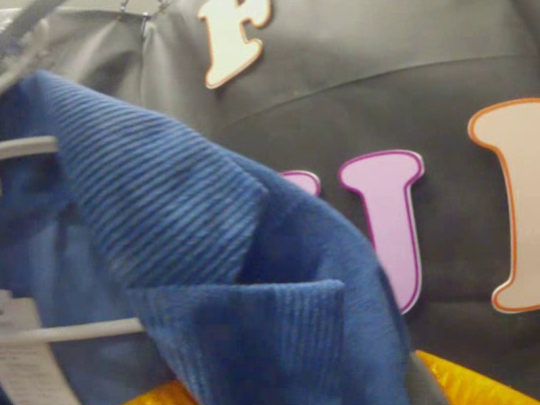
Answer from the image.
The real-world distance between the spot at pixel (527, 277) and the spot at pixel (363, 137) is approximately 307 millimeters.
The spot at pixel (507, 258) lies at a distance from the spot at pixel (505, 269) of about 16 millimeters.
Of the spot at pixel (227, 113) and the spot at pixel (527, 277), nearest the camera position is the spot at pixel (527, 277).
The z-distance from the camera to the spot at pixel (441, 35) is 353 millimeters.
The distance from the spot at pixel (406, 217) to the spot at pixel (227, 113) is 394 millimeters.
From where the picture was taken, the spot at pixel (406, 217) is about 385 millimeters away.
